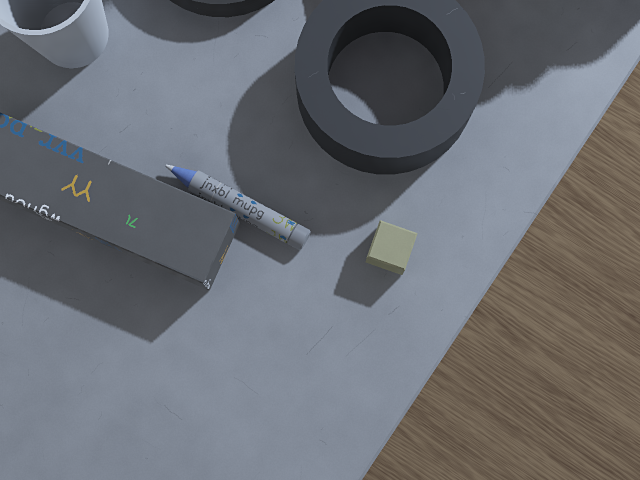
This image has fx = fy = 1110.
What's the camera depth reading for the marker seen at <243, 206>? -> About 69.3 centimeters
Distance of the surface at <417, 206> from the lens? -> About 70.7 centimeters
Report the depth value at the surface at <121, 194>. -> About 67.0 centimeters
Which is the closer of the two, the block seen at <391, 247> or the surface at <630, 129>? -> The block seen at <391, 247>
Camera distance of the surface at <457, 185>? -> About 70.9 centimeters
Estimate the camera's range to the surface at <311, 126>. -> About 68.8 centimeters
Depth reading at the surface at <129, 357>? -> About 69.3 centimeters
